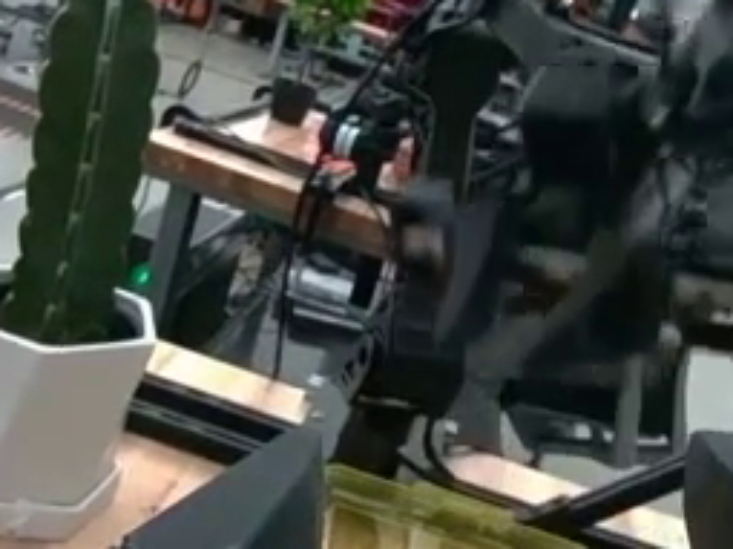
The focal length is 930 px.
depth from camera for point 173,323
(Unit: mm) Digits only.
Answer: 2219
How far does the camera sit from point 613,291? (Unit: mm) Digits only.
Answer: 420
Relative to the camera, is point 53,423 nearer than point 697,464?
Answer: no
Depth of point 122,326 from the viewer? (Unit: mm) Digits only.
Answer: 642
how far away is point 90,426 from the camera in this shot
(Unit: mm) Digits only.
Answer: 611
how far point 697,464 from point 369,478
(Unit: mm) Digits only.
Answer: 597
